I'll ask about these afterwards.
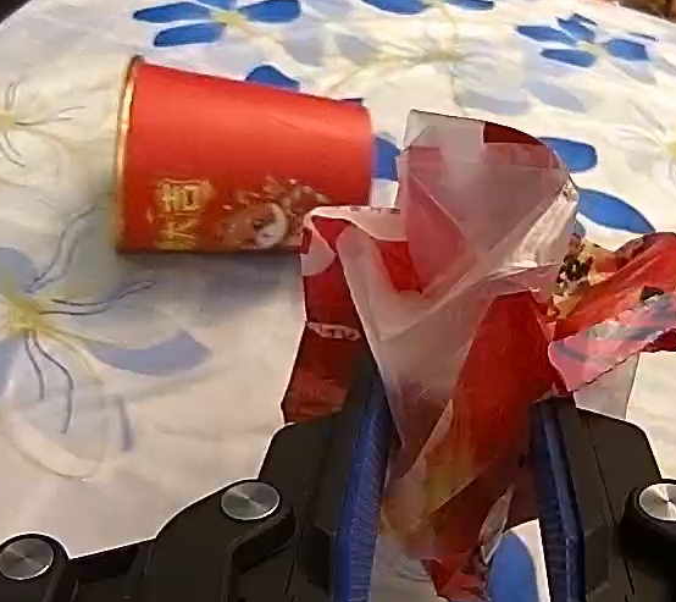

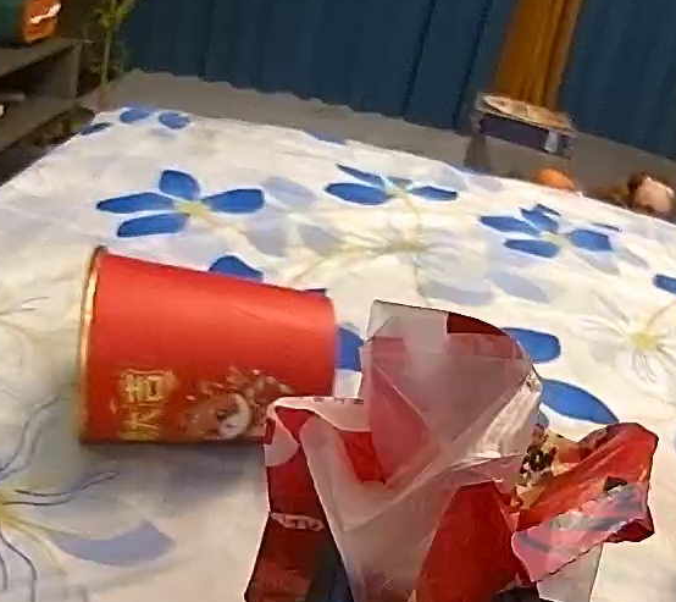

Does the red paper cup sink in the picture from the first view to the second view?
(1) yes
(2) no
(1)
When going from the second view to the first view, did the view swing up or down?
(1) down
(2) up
(1)
